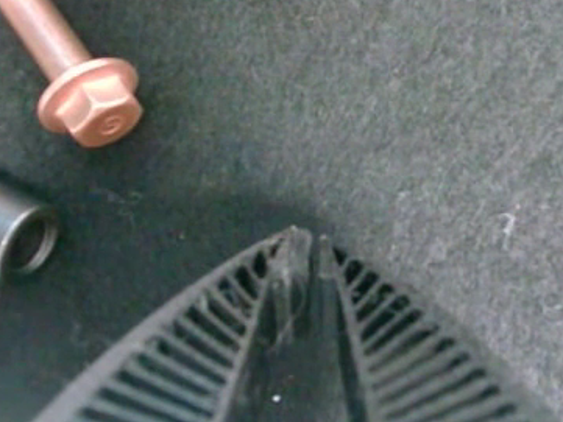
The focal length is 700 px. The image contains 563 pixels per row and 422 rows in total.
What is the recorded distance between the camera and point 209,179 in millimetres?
148

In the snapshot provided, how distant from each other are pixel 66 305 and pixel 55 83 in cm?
4.7

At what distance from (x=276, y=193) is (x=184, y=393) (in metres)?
0.057

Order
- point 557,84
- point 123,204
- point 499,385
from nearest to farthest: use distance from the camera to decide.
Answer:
point 499,385, point 557,84, point 123,204

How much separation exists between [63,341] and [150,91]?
0.055m

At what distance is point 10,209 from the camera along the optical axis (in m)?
0.147

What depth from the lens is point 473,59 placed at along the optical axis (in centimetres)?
13.4

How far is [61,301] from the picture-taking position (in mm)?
156

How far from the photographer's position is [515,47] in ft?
0.433

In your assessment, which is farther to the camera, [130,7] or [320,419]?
[130,7]

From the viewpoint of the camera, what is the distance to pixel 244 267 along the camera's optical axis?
122mm

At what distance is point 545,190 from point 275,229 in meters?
0.054

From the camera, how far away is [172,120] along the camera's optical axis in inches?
5.92

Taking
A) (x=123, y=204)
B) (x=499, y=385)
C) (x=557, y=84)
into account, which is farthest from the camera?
(x=123, y=204)

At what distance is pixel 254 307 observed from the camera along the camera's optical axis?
0.372 feet

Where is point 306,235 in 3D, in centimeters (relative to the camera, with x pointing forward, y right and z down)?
(14.0, 0.5, 0.5)

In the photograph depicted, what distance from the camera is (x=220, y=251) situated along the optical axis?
0.147m

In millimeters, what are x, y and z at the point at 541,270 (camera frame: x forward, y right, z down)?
(130, 49, 11)

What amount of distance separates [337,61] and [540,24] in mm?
41

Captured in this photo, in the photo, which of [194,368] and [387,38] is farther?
[387,38]

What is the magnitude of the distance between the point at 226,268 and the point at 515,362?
0.188 feet

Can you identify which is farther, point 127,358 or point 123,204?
point 123,204

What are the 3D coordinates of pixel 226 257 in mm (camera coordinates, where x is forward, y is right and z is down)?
(146, -11, 9)
